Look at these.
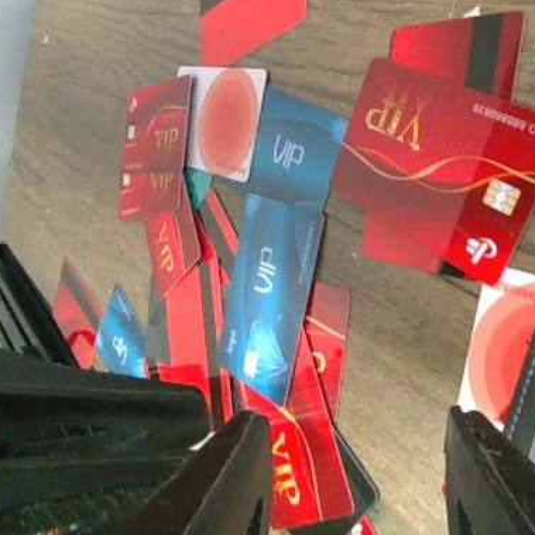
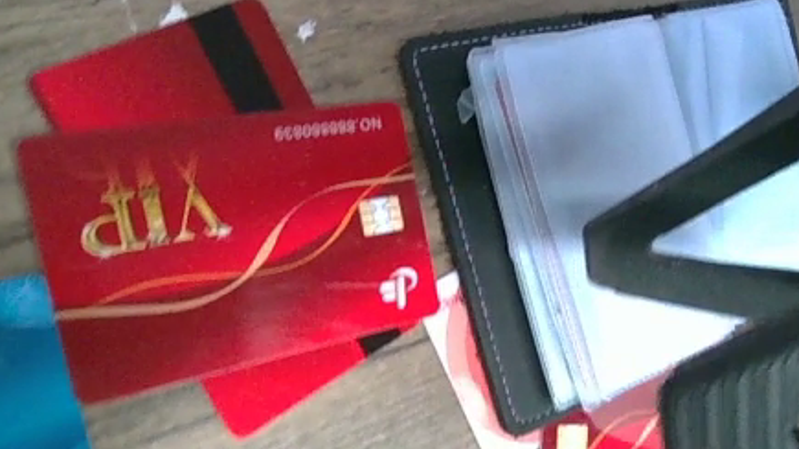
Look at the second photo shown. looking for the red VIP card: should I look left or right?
Left
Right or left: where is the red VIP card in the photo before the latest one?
Right
